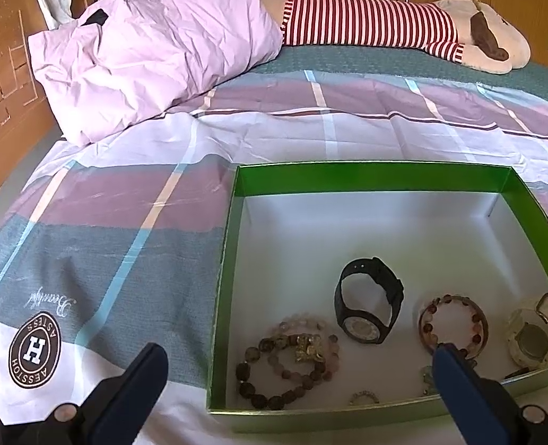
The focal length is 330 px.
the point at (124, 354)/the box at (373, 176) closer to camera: the point at (124, 354)
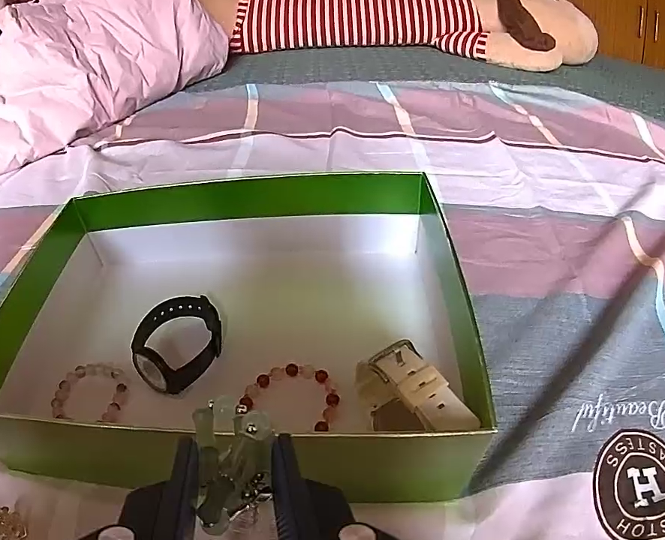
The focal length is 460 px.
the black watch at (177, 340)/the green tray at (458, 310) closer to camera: the green tray
